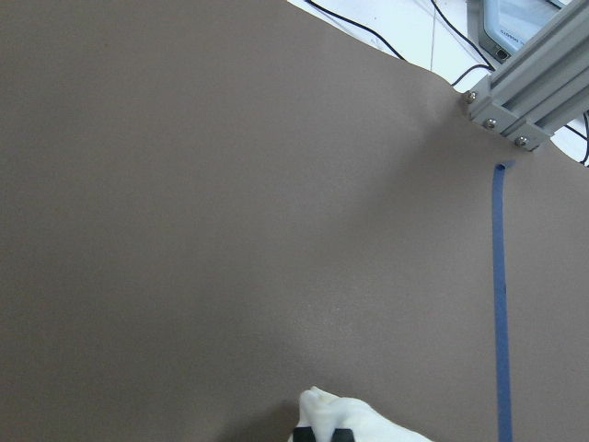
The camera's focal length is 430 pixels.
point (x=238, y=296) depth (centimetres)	20.8
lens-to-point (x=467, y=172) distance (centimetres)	31.8
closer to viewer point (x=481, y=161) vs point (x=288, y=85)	point (x=288, y=85)
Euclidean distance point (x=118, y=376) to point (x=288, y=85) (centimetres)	20.1
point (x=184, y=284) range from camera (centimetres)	20.0
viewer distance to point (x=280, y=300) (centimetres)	21.6
